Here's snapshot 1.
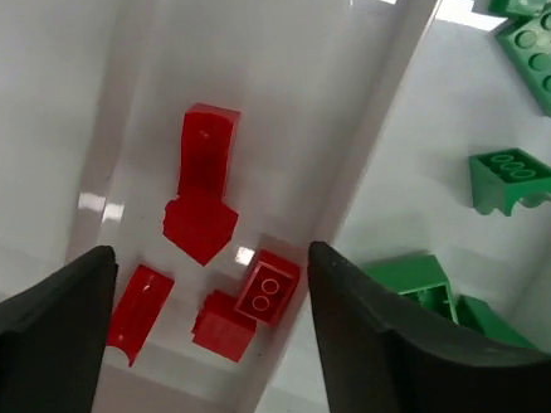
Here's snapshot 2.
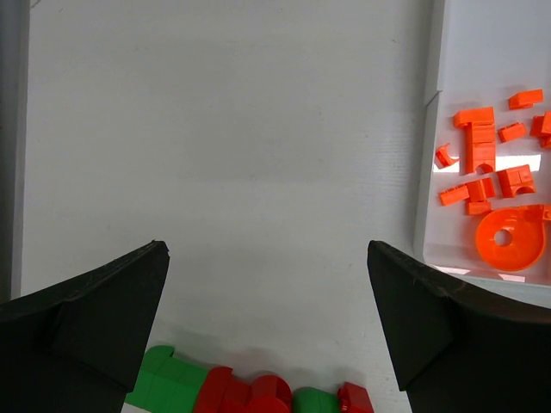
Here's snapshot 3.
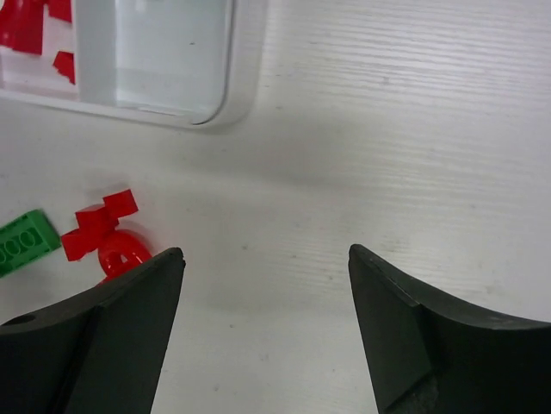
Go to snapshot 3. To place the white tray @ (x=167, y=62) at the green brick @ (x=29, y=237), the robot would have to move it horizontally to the left in the image.
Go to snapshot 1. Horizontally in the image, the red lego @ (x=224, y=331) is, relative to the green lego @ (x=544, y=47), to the left.
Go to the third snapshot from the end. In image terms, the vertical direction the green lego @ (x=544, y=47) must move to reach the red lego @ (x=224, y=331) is down.
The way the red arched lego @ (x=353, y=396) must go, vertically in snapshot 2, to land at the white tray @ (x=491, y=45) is up.
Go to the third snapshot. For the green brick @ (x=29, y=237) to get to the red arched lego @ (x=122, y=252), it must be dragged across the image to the right.
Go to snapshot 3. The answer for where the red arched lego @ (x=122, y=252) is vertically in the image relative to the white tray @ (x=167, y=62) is down.
